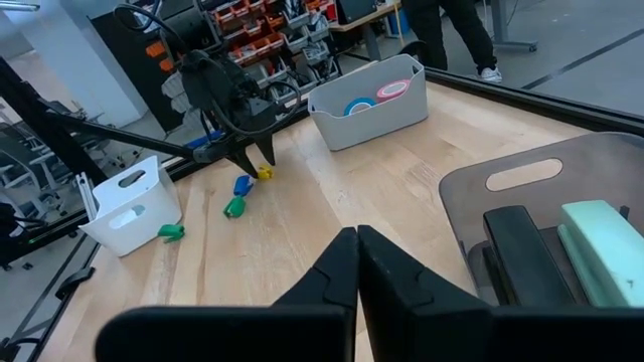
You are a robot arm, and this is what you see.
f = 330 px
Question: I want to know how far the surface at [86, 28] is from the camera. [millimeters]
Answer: 4296 mm.

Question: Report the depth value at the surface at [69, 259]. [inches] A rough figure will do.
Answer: 106 in.

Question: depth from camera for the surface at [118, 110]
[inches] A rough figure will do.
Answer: 186 in.

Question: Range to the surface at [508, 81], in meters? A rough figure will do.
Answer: 2.36 m.

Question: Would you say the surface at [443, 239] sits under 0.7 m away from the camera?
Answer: Yep.

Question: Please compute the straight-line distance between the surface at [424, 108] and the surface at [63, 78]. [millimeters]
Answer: 5479 mm.

